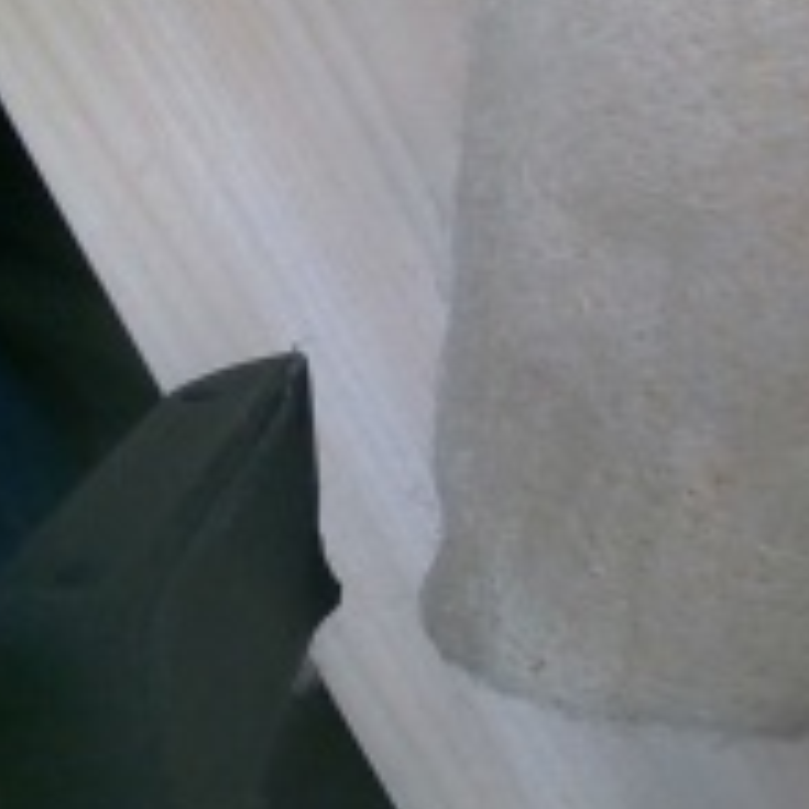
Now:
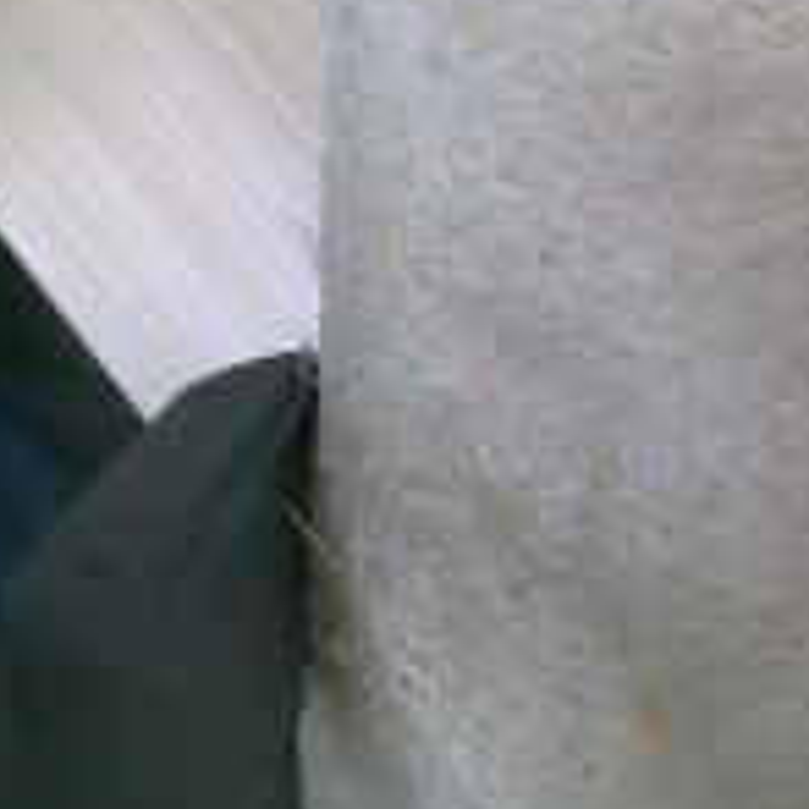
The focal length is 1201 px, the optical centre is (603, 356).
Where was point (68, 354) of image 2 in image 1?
[54, 235]
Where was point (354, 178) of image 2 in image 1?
moved
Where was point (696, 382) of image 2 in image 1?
moved
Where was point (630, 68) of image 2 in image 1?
moved
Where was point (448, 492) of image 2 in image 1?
moved
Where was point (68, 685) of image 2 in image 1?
on the gripper
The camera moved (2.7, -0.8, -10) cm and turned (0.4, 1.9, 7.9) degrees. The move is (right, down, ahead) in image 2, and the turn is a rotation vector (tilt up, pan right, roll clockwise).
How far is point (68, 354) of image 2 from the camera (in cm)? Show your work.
In image 1: (54, 235)
Lens distortion: small
Without the rotation = (54, 235) rotated by (-0.4, -1.9, -7.9) degrees = (-6, 322)
Shift in x = -6 − 68 = -74 px
Pixels from centre = -6 − 603 = -609 px
Depth = (focal length × move right − pixels from centre × move ahead) ÷ shift = (1201 × 2.7 − (-609) × (-10)) ÷ (-74) = (3242.7 − 6090) ÷ (-74) = -2847.3 ÷ (-74) = 38.5 cm
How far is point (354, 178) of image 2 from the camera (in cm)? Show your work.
In image 1: it moved, so can't triangulate
Depth by eye ≈ 7.6 cm
